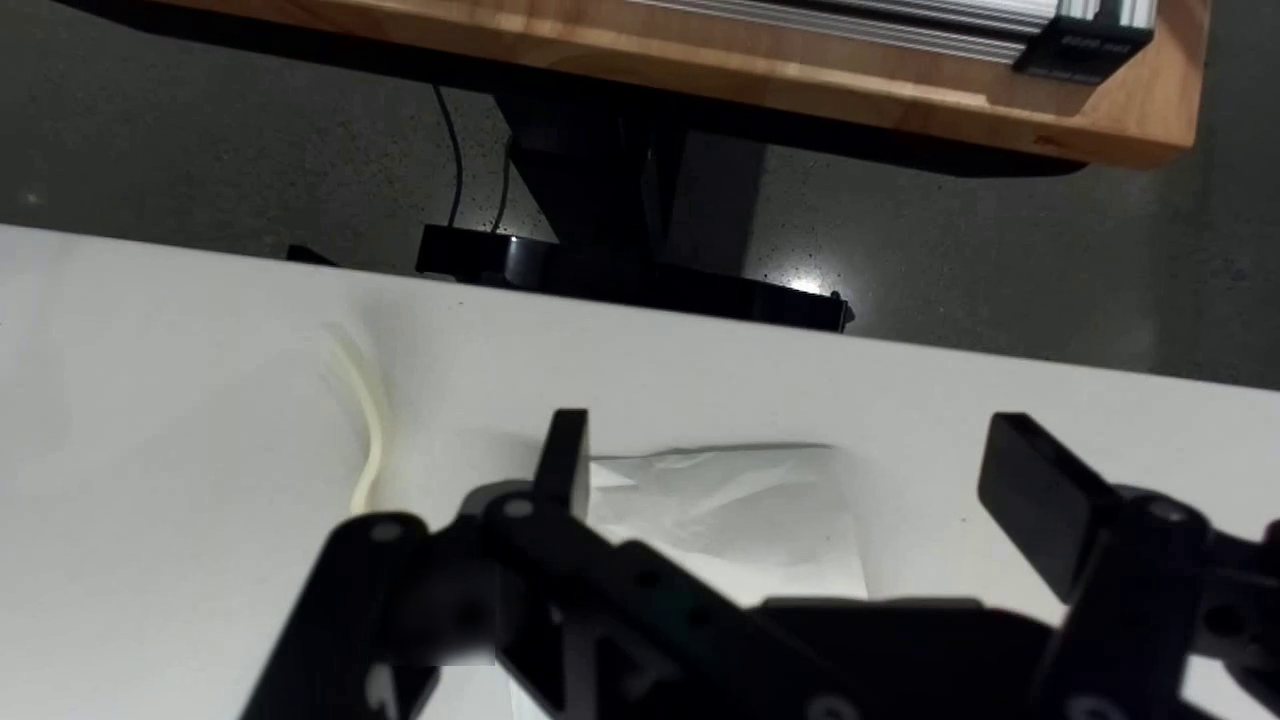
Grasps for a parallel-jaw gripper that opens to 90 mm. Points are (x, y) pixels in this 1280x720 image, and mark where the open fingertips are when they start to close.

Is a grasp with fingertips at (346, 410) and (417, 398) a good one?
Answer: Yes

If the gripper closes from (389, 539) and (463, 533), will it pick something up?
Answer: No

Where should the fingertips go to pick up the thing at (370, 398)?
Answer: [[347, 423], [423, 407]]

